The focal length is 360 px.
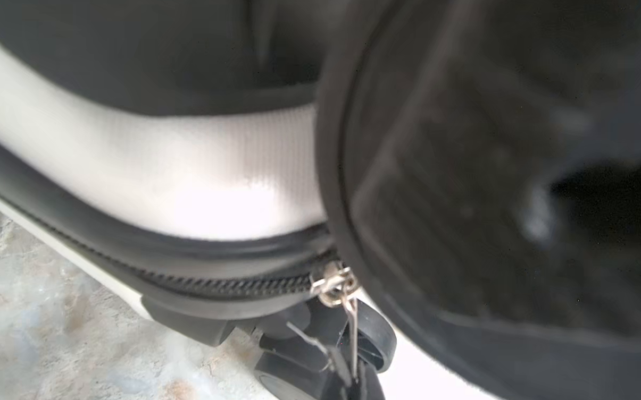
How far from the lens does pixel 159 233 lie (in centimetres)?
7.6

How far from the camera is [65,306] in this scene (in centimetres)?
18.2

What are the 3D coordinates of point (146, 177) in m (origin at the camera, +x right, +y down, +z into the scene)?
(-0.032, -0.004, 0.069)

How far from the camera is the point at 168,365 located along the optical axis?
0.182 metres

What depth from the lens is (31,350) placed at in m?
0.172

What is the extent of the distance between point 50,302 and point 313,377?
0.126 m

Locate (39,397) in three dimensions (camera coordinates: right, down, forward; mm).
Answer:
(-116, 76, 166)

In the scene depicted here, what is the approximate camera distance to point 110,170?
0.068 meters

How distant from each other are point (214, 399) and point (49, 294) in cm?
9.0

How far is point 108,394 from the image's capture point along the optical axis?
0.172 metres

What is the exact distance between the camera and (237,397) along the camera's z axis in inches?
7.23

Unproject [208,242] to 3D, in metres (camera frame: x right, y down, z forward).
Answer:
(-0.023, 0.008, 0.079)

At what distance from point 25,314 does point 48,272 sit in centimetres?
1.9

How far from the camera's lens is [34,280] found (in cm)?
18.3

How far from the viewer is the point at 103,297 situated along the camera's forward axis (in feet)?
0.613
